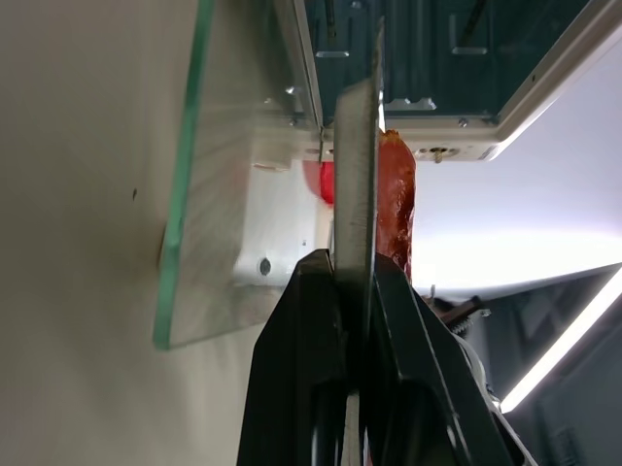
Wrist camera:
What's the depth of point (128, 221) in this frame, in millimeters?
124
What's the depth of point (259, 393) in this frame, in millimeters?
59
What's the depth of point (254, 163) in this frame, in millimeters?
212
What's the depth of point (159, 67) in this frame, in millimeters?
133
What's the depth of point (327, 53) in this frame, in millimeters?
270
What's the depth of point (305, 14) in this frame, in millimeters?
230
